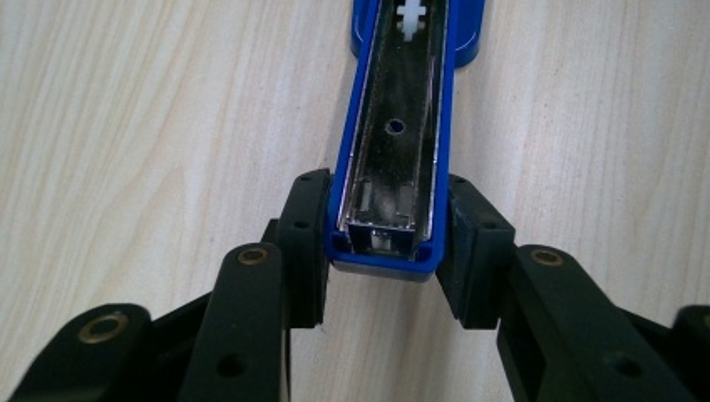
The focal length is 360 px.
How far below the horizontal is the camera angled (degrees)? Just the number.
77

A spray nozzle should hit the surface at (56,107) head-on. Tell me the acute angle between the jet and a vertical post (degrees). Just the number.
0

